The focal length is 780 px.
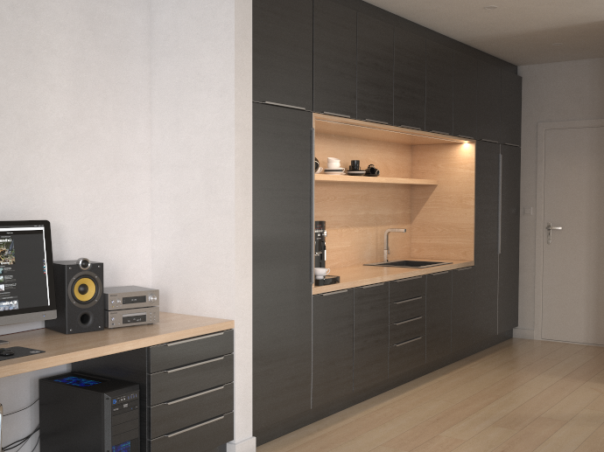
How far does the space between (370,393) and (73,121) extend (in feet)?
9.24

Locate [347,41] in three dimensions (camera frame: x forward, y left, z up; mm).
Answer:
(4939, -282, 1164)

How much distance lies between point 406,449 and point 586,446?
102 centimetres

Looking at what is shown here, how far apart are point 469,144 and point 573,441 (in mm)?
3017

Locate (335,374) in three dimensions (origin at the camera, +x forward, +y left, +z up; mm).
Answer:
(4910, -211, -940)

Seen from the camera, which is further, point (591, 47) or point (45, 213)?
point (591, 47)

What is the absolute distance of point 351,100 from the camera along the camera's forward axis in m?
5.00

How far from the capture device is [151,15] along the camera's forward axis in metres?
4.30

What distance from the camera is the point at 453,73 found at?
6360 millimetres

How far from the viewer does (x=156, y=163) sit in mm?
4308

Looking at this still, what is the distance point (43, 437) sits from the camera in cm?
360

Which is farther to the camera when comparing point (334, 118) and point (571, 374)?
point (571, 374)

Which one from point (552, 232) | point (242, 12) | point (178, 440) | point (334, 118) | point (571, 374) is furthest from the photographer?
point (552, 232)

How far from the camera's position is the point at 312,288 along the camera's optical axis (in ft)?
15.3

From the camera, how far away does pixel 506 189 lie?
749 centimetres

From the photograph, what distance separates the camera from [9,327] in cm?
356

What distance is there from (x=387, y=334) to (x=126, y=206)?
2.21 m

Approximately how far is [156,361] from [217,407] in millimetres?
543

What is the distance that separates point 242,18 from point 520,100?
446cm

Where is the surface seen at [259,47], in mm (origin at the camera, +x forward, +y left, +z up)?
(4167, 229, 956)

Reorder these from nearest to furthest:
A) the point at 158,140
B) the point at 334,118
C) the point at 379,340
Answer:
the point at 158,140, the point at 334,118, the point at 379,340

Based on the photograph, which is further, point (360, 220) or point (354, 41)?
point (360, 220)

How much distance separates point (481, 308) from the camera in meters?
7.02
